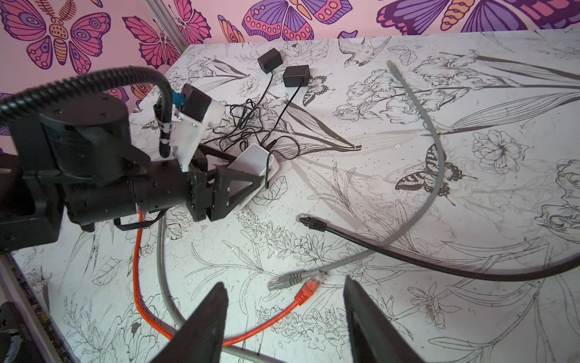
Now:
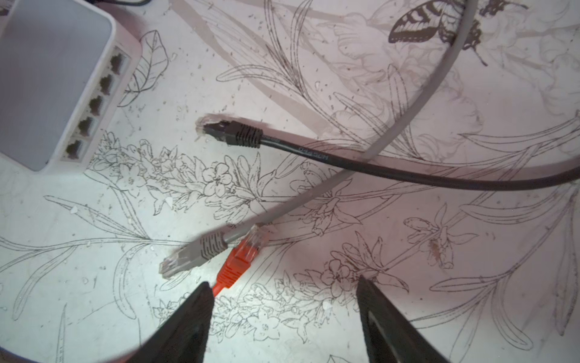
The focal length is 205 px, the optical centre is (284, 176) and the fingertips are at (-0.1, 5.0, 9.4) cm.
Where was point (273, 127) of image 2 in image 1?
[332, 223]
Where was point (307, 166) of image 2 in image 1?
[349, 245]
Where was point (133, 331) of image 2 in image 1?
[244, 321]
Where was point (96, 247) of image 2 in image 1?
[237, 269]
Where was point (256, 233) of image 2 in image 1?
[318, 274]
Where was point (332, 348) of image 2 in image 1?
out of view
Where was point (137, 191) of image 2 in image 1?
[262, 244]
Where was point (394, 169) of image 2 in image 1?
[398, 254]
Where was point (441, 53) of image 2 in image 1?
[426, 196]
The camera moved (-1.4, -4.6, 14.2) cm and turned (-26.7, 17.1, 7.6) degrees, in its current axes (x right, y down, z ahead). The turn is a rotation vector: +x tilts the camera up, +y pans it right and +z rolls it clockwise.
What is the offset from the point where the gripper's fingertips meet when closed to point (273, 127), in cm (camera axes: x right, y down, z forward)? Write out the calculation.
Match in image 1: (332, 223)
Lens distortion: small
Corrected for the turn = (332, 223) rotated by (26.7, -17.1, -7.6) degrees = (268, 123)
Parallax in x = 268 - 273 = -5 px, too small to triangulate
Estimated depth: about 14.1 cm
Right of the camera: about -0.8 cm
Down from the camera: about -3.2 cm
Offset = (right, down, depth) - fingertips = (-0.8, -3.2, 14.1) - (-0.1, 5.0, 9.4) = (-0.7, -8.2, 4.7) cm
Between the fingers? no
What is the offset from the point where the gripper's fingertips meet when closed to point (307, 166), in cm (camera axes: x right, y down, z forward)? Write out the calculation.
Match in image 1: (349, 245)
Lens distortion: small, but non-square pixels can throw off triangulation
Estimated depth: about 13.9 cm
Right of the camera = (x - centre x) * depth / focal length = (307 - 284) * 13.9 / 205 = 1.6 cm
Down from the camera = (y - centre y) * depth / focal length = (166 - 176) * 13.9 / 205 = -0.7 cm
Offset = (right, down, depth) - fingertips = (1.6, -0.7, 13.9) - (-0.1, 5.0, 9.4) = (1.7, -5.7, 4.5) cm
Between the fingers? no
